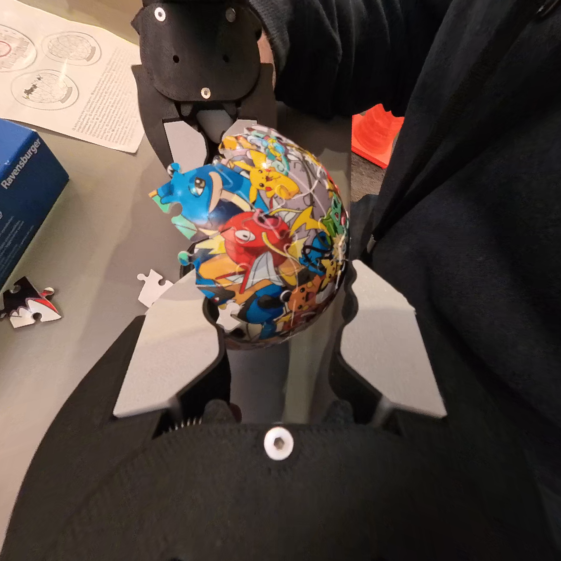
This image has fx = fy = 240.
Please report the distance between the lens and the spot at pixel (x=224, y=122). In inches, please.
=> 7.0 inches
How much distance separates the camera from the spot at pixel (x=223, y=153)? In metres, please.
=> 0.089 metres
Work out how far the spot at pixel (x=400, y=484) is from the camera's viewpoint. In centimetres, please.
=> 4.3 centimetres
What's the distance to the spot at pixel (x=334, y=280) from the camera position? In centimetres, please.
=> 10.8 centimetres
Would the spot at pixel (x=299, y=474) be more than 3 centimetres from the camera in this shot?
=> yes
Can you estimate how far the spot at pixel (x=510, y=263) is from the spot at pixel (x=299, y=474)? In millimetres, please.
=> 144 millimetres
